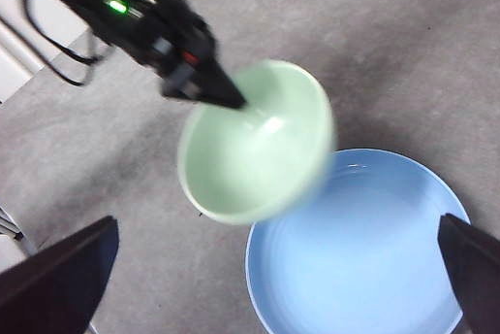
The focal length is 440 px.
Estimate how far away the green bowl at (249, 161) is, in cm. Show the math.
Real span ≈ 14.2 cm
Edge pixels: (191, 201), (323, 91)
Apparent span = √((323 − 191)² + (201 − 91)²) = 172 px
Distance from the camera = focal length × real span / apparent span = 440 × 14.2 / 172 = 36.3 cm
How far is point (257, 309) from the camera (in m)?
0.376
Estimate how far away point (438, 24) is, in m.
0.524
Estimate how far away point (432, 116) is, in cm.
45.5
